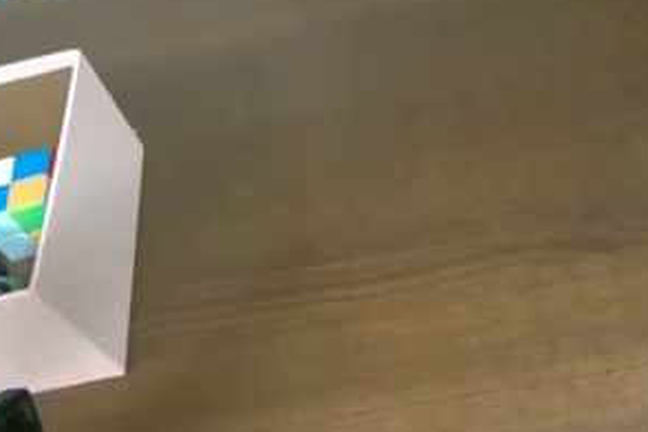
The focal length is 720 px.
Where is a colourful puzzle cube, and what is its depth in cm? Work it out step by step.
Pixel: (14, 179)
Edges: (3, 253), (15, 157)
Apparent size = √((15 − 3)² + (253 − 157)²) = 97 px
Real size ≈ 6.6 cm
Distance from the camera = focal length × real size / apparent size = 720 × 6.6 / 97 = 49.0 cm
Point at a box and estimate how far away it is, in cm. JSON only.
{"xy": [34, 338], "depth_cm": 38.2}
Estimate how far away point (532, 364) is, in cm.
39.3
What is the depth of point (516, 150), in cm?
48.9
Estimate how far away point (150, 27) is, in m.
0.645
